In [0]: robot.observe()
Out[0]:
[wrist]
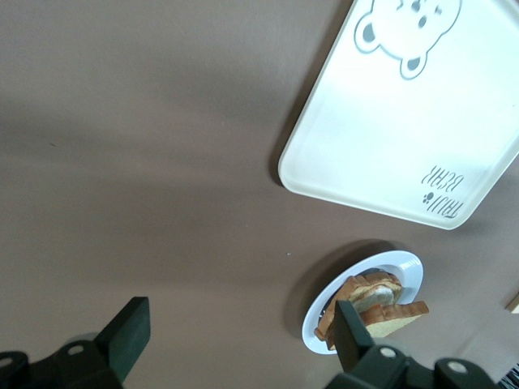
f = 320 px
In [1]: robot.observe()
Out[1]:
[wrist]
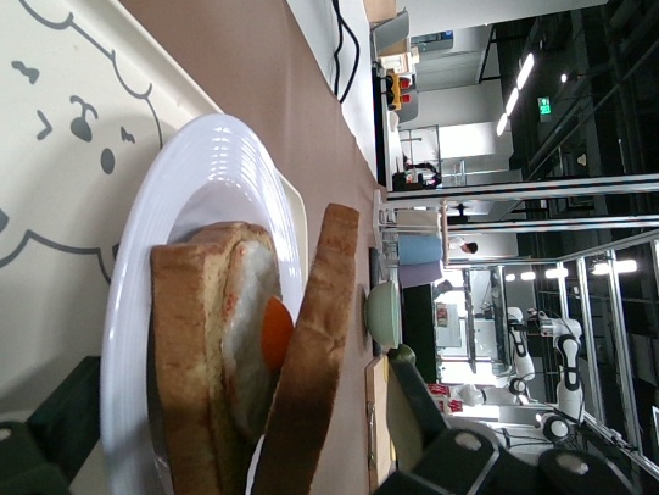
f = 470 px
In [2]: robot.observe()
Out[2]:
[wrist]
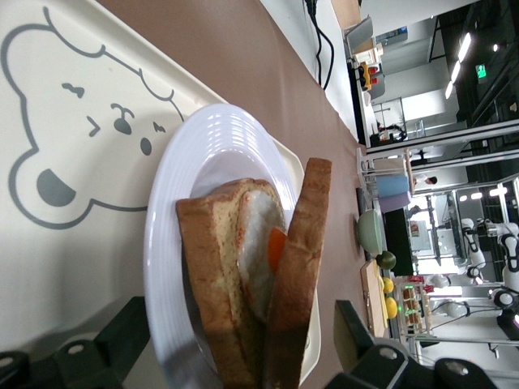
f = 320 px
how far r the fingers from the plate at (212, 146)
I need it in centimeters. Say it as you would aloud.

ten centimetres

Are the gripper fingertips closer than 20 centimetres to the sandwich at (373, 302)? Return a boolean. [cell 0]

false

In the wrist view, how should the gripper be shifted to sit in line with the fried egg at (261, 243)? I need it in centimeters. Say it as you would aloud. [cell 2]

right one centimetre / up three centimetres

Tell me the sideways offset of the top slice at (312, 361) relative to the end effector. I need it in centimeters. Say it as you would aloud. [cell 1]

right two centimetres

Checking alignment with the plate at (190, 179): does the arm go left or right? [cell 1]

left

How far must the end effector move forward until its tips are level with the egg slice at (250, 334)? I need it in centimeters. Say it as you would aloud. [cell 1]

three centimetres

